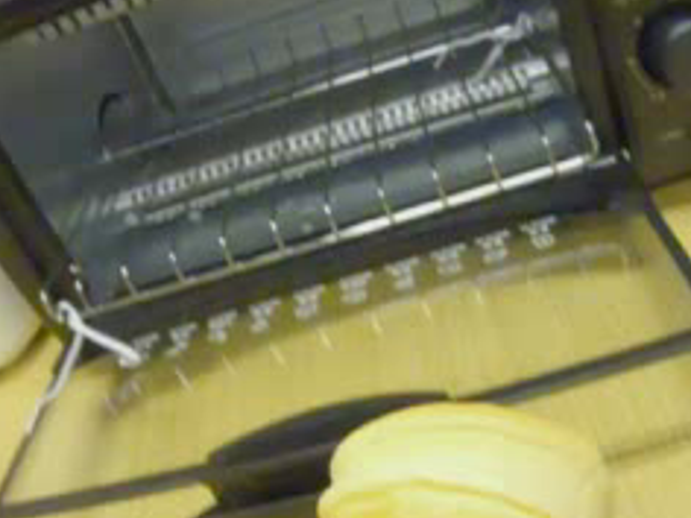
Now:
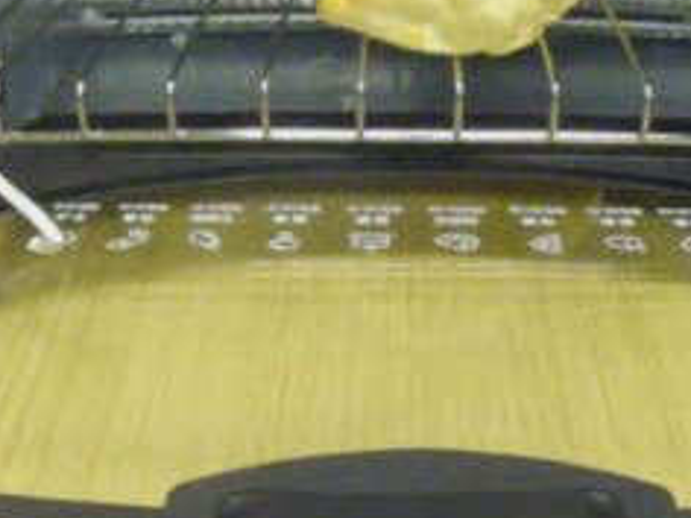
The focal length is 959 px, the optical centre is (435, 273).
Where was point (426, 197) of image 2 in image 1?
[373, 273]
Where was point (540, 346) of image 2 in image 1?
[446, 345]
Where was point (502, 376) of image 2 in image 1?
[424, 368]
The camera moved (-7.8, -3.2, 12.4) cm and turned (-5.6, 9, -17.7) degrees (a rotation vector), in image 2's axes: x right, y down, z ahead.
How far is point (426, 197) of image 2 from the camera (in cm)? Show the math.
In image 1: (373, 273)
Lens distortion: too large to triangulate
Depth by eye ≈ 27.3 cm
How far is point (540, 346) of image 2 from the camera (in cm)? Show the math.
In image 1: (446, 345)
Lens distortion: too large to triangulate
Depth by eye ≈ 22.4 cm
